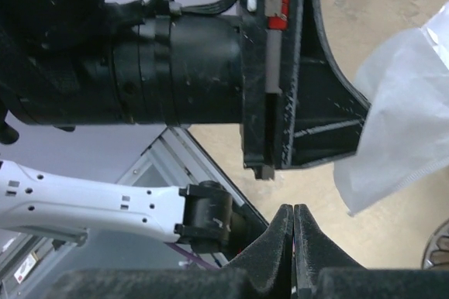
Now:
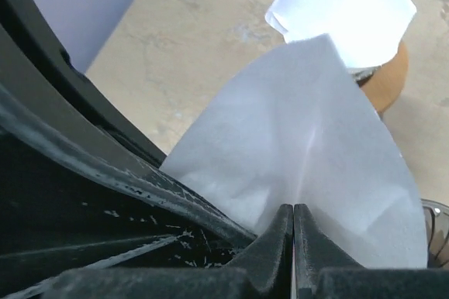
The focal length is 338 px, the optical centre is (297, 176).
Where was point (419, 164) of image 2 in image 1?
out of view
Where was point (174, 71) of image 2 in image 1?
hidden
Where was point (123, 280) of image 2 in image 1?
on the gripper
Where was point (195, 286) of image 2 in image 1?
on the gripper
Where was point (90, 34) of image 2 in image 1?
hidden
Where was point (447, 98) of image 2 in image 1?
out of view
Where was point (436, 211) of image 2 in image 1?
out of view
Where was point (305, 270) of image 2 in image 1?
on the gripper
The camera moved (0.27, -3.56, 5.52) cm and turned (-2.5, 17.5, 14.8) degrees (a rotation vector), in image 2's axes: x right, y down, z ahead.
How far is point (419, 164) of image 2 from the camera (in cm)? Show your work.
Same point in image 1: out of view, so can't triangulate
Estimated depth ≈ 43.4 cm
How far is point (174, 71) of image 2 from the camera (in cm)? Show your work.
Same point in image 1: hidden, so can't triangulate
Estimated depth ≈ 52.4 cm
